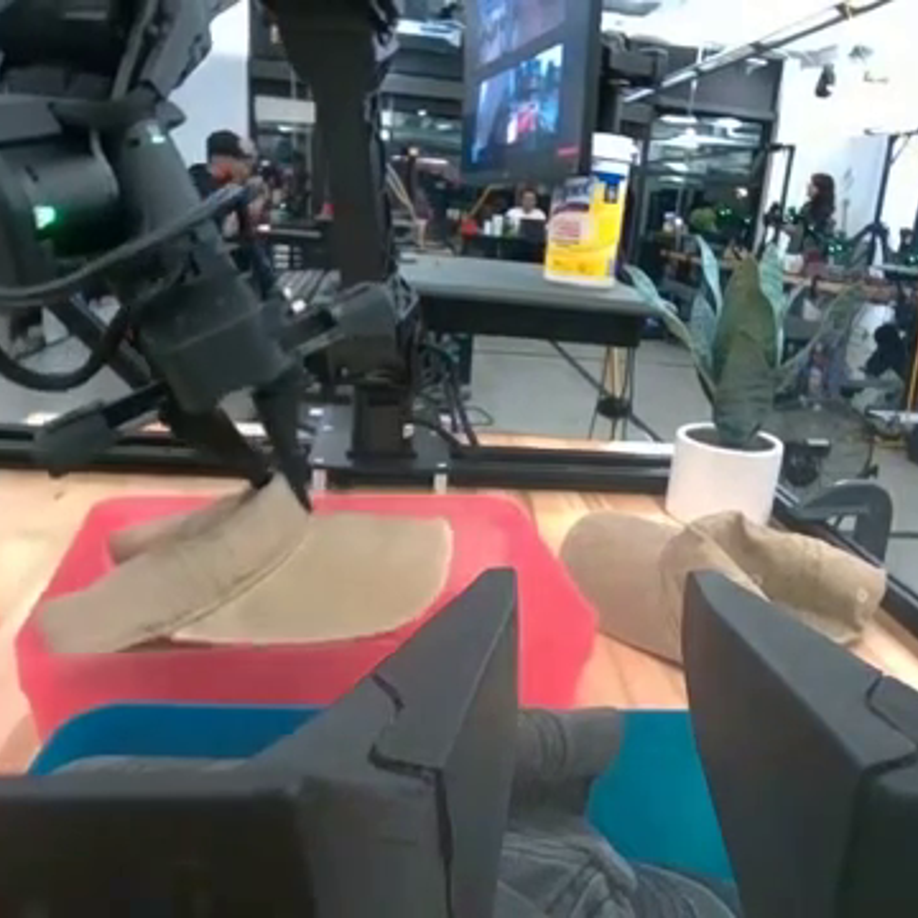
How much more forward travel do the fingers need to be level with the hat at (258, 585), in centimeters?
About 25.9 cm.
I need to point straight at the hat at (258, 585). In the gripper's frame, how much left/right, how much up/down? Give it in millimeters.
Left 144 mm; down 141 mm.
